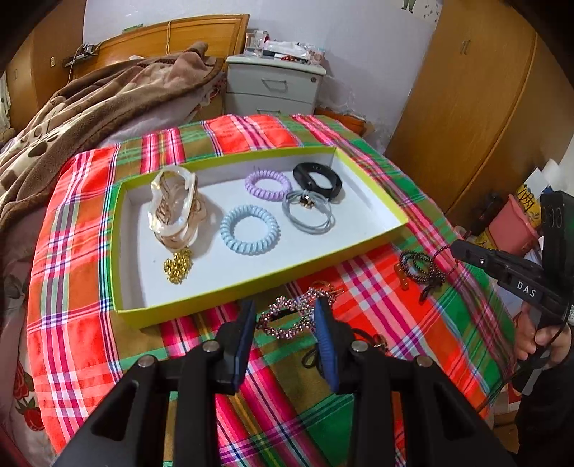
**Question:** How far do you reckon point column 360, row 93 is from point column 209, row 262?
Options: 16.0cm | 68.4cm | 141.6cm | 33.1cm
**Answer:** 141.6cm

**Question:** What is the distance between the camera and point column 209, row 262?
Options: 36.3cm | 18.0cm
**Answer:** 18.0cm

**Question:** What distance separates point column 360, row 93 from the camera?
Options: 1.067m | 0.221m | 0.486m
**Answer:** 1.067m

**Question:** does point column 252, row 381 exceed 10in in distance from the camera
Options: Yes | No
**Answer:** No

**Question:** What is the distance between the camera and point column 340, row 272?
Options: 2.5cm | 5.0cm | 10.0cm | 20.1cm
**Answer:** 20.1cm

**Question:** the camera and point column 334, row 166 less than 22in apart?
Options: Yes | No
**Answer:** Yes

